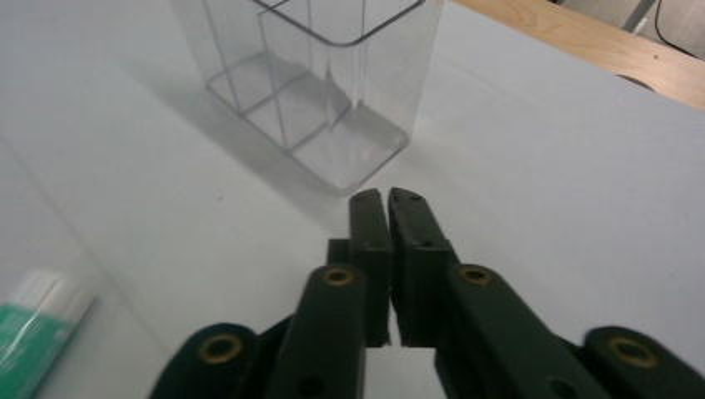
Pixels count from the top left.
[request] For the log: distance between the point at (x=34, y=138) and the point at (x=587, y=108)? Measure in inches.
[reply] 13.0
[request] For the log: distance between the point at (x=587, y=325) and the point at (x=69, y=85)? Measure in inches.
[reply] 12.5
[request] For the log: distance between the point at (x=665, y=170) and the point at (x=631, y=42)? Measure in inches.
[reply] 6.3
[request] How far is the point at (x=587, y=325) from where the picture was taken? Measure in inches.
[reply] 6.0
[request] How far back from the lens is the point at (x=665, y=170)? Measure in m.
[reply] 0.199
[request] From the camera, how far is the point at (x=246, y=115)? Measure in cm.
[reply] 20.9
